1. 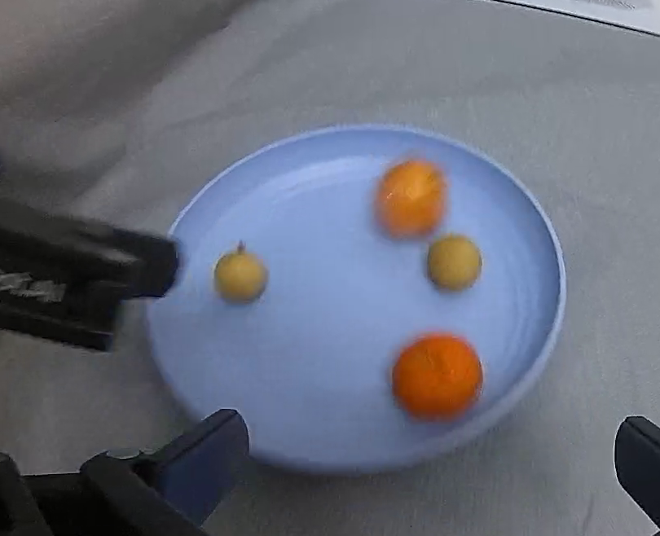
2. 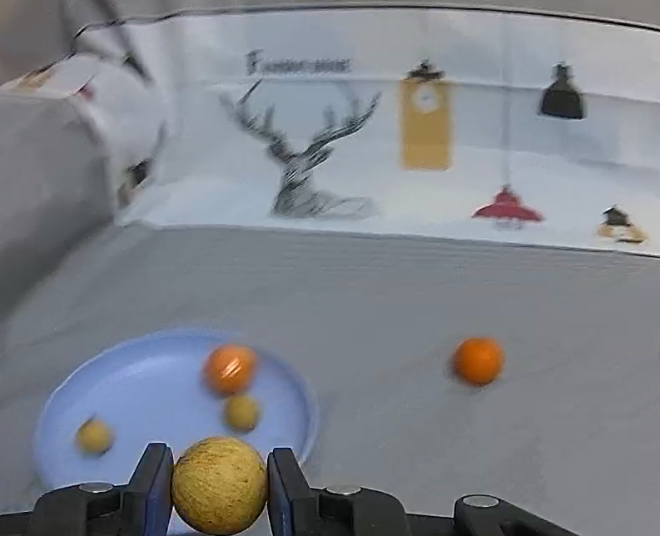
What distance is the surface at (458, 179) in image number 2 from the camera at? About 28.8 inches
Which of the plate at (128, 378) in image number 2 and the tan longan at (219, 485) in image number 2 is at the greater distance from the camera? The plate
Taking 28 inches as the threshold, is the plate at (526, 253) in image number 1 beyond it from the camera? Nope
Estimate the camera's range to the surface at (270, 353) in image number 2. About 18.6 inches
